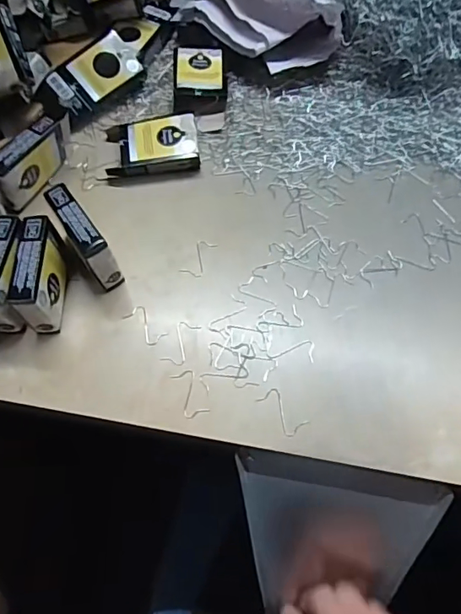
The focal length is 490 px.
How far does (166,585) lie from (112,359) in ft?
0.984

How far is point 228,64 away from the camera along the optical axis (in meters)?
0.518

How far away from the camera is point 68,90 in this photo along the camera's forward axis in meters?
0.477

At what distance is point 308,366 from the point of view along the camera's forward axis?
363 mm

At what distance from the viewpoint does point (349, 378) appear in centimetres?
35.7

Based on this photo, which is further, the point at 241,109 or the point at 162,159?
the point at 241,109

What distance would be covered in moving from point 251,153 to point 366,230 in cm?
13.5

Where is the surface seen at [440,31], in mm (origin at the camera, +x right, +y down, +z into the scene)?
(196, -258, 454)

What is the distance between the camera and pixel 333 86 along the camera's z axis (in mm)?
499

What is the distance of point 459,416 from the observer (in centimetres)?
34.4

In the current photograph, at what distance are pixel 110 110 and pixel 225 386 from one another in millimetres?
317

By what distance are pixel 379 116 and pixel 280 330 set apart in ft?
0.829

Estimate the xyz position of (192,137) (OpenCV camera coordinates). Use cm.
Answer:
(-3.5, -15.5, 44.6)

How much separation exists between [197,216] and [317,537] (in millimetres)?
285

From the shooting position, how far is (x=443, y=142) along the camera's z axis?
46.0 cm

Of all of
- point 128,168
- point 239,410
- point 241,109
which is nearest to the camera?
point 239,410

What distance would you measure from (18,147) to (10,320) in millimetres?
144

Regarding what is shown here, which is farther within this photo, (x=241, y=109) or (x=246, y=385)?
(x=241, y=109)

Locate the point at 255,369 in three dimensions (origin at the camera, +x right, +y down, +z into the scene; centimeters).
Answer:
(1.9, 4.7, 36.2)

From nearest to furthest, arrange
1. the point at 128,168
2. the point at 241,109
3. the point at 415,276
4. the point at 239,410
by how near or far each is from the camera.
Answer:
1. the point at 239,410
2. the point at 415,276
3. the point at 128,168
4. the point at 241,109

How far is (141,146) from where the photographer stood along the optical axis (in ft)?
1.452

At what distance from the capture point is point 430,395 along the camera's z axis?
13.84 inches

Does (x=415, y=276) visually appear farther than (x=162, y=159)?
No
